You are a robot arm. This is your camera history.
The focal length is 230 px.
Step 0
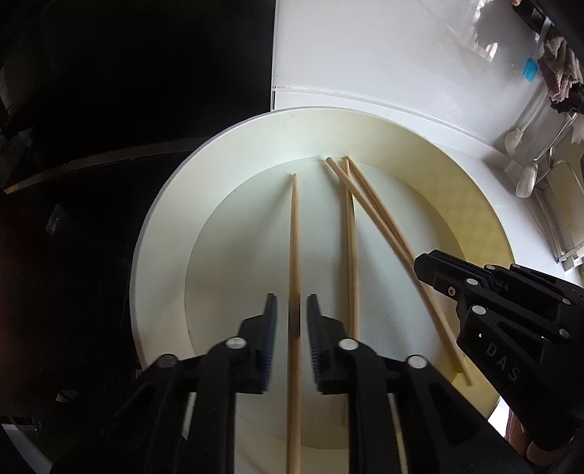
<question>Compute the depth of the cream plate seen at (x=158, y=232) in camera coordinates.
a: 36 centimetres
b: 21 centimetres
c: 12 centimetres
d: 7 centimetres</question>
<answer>c</answer>
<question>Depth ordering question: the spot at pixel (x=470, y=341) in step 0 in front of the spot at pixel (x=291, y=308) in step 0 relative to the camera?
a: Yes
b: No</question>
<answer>a</answer>
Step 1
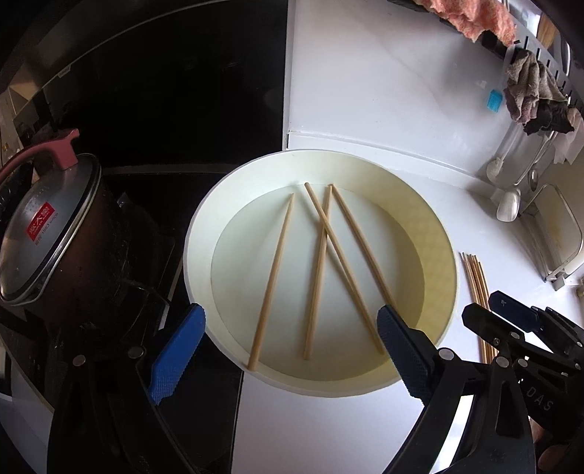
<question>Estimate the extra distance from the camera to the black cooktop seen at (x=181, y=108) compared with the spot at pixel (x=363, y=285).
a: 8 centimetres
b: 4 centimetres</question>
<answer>b</answer>
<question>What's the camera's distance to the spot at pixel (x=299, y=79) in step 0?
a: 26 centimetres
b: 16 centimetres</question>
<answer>a</answer>
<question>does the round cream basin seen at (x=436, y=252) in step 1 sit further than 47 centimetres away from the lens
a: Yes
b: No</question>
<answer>b</answer>
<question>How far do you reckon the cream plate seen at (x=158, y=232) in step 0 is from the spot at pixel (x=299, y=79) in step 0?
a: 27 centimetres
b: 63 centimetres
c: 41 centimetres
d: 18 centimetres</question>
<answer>a</answer>
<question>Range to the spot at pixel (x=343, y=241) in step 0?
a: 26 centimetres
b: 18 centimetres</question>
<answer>b</answer>
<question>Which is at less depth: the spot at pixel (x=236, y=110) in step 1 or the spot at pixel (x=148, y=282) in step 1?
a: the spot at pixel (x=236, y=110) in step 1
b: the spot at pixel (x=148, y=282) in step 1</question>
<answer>b</answer>
